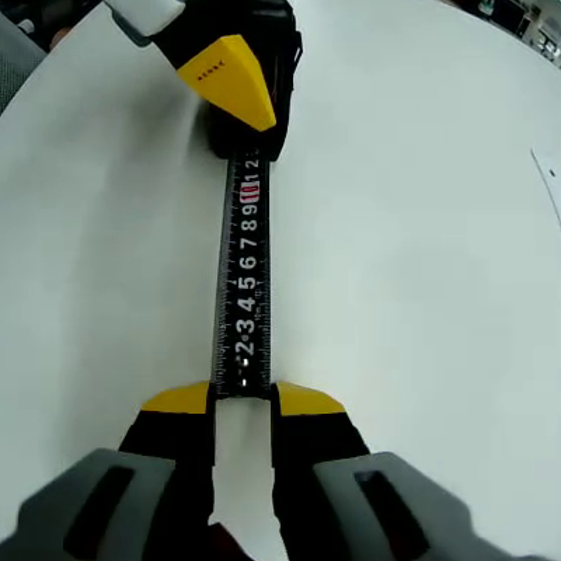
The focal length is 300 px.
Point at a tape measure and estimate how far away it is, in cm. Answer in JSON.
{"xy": [240, 366], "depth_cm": 11.2}
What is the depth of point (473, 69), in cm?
23.8
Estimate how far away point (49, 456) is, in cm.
10.7
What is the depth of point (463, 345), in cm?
12.7
